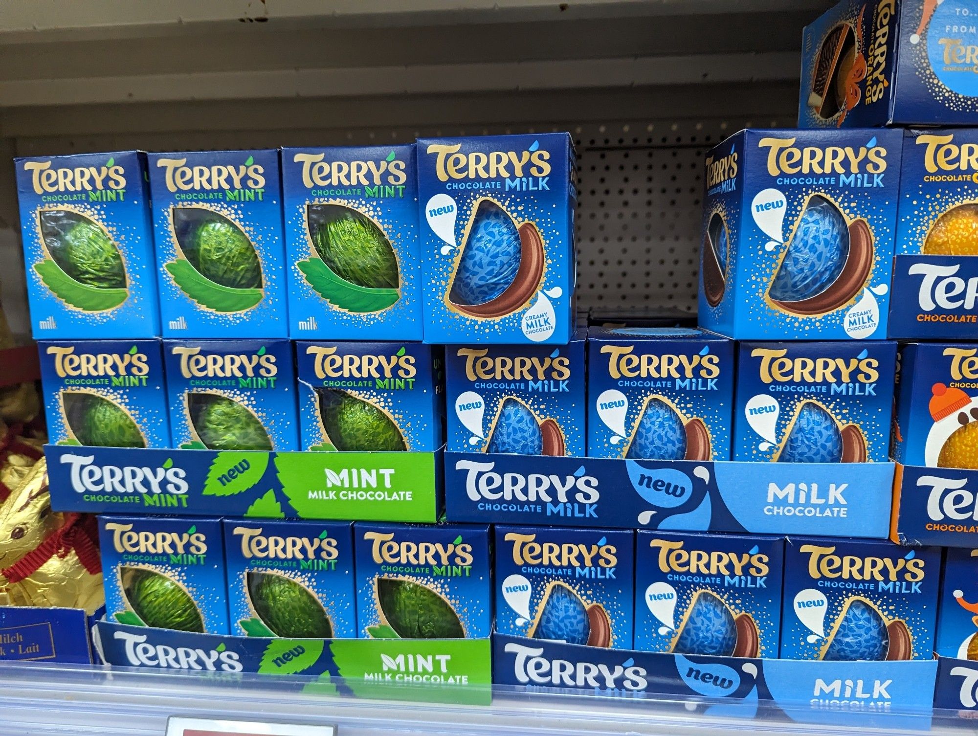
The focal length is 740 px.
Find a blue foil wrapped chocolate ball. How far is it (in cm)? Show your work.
Location: (487, 256)
Opposite edges: (472, 304), (501, 209)
Span in pixels = √((501 - 472)² + (304 - 209)²) = 99 px
Actual span ≈ 4.8 cm
Depth = focal length · actual span / span in pixels = 740 · 4.8 / 99 = 35.9 cm
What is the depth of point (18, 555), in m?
0.412
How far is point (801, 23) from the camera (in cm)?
39.8
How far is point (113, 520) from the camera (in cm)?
40.8
